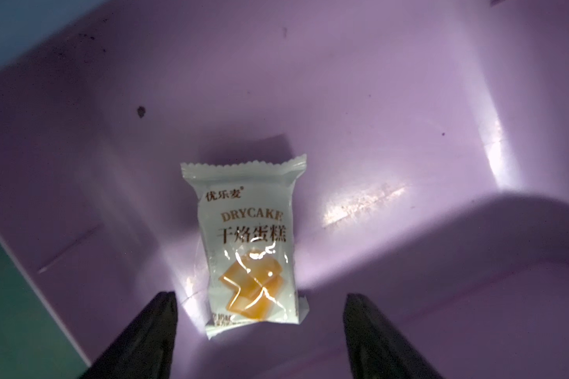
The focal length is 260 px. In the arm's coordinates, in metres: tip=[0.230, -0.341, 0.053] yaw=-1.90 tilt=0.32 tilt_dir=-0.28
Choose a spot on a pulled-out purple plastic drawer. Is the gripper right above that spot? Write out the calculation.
Pulled-out purple plastic drawer: at (435, 61)
Where the gripper would land: (262, 276)
Gap right in the picture ≈ 0.075 m
Gap up in the picture ≈ 0.087 m
Picture right, in the arm's axes = (cos(yaw), sin(yaw)) = (cos(-1.90), sin(-1.90)) = (-0.323, -0.946)
Picture up, in the arm's axes = (-sin(yaw), cos(yaw)) = (0.946, -0.323)
Move = gap right · picture right + gap up · picture up = 0.075 · (-0.323, -0.946) + 0.087 · (0.946, -0.323) = (0.058, -0.099) m
Target = tip + move = (0.230, -0.341) + (0.058, -0.099) = (0.288, -0.440) m
Length of the move = √(0.058² + (-0.099)²) = 0.115 m
Lined up (within 0.02 m)? 0.115 ≥ 0.02, so no
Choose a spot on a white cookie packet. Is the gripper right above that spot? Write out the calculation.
White cookie packet: at (246, 222)
Where the gripper would land: (262, 276)
Gap right in the picture ≈ -0.007 m
Gap up in the picture ≈ 0.023 m
Picture right, in the arm's axes = (cos(yaw), sin(yaw)) = (cos(-1.90), sin(-1.90)) = (-0.323, -0.946)
Picture up, in the arm's axes = (-sin(yaw), cos(yaw)) = (0.946, -0.323)
Move = gap right · picture right + gap up · picture up = -0.007 · (-0.323, -0.946) + 0.023 · (0.946, -0.323) = (0.024, -0.001) m
Target = tip + move = (0.230, -0.341) + (0.024, -0.001) = (0.254, -0.342) m
Length of the move = √(0.024² + (-0.001)²) = 0.024 m
Lined up (within 0.02 m)? 0.024 ≥ 0.02, so no
